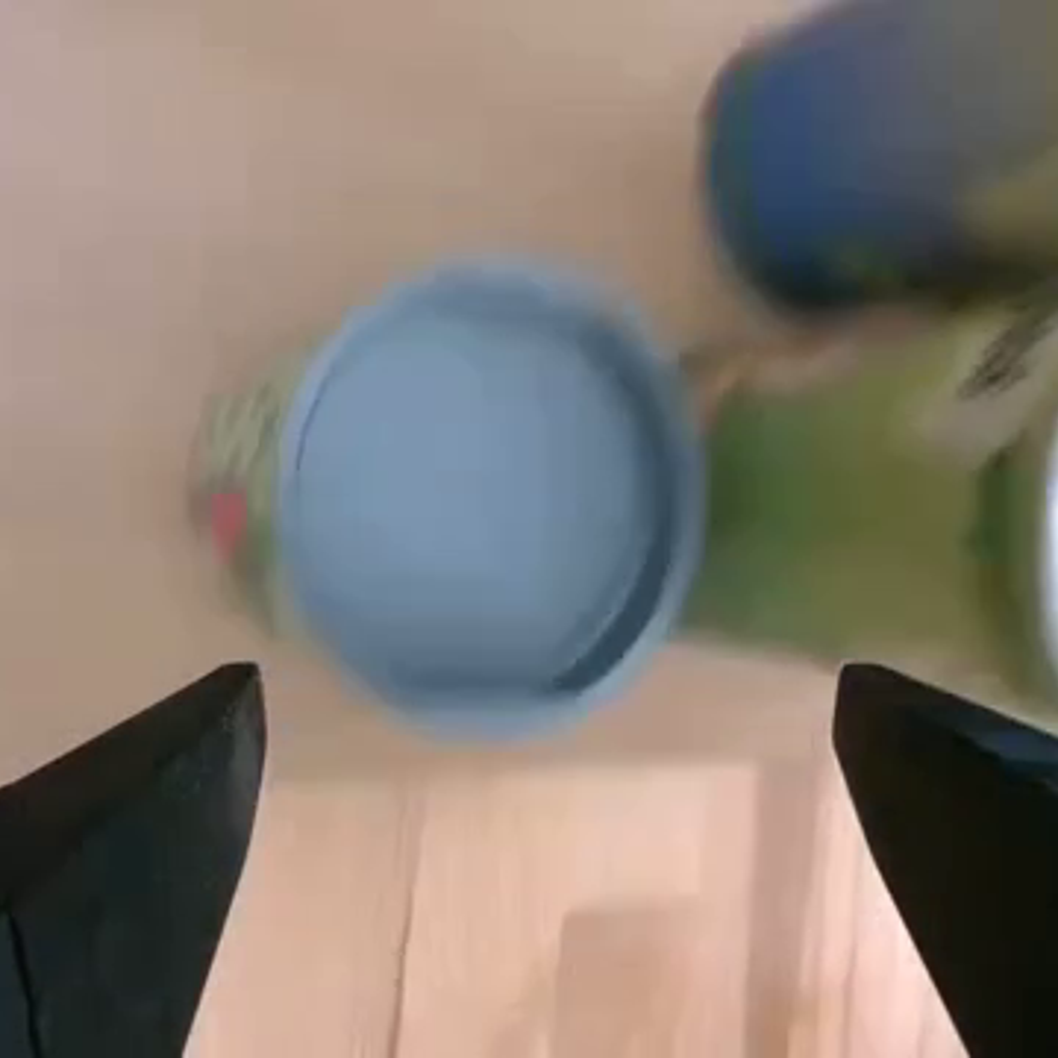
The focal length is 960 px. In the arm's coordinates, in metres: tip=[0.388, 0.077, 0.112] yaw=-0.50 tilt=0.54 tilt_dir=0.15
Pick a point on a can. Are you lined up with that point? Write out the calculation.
Can: at (445, 480)
Going straight down, the gripper lands at: (474, 665)
Gap right in the image: about -0.004 m
Gap up in the image: about 0.025 m
Image right, in the arm's axes = (cos(yaw), sin(yaw)) = (cos(-0.50), sin(-0.50)) = (0.878, -0.479)
Image up, in the arm's axes = (-sin(yaw), cos(yaw)) = (0.479, 0.878)
Move = gap right * image right + gap up * image up = -0.004 * (0.878, -0.479) + 0.025 * (0.479, 0.878) = (0.008, 0.024) m
New position = tip + move = (0.388, 0.077) + (0.008, 0.024) = (0.396, 0.101) m
Length of the move = sqrt(0.008^2 + 0.024^2) = 0.025 m
Lined up (within 0.02 m)? 0.025 >= 0.02, so no
